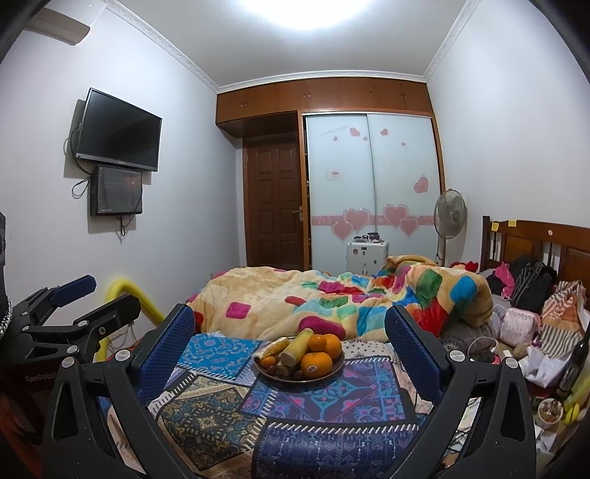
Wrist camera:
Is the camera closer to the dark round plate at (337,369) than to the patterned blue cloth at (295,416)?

no

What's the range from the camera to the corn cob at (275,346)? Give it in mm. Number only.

447

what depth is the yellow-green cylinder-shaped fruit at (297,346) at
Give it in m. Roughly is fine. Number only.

0.40

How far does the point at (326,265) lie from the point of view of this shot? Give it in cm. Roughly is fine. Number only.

231

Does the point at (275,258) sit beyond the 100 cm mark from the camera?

yes

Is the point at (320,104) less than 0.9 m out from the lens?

no

